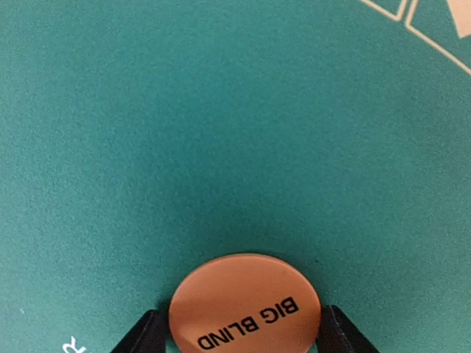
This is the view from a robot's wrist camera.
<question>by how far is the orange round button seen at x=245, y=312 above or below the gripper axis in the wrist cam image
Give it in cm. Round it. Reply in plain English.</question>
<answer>Jog 1 centimeter up.</answer>
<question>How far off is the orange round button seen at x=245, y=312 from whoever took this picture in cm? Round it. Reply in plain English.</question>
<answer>That's 9 centimeters.</answer>
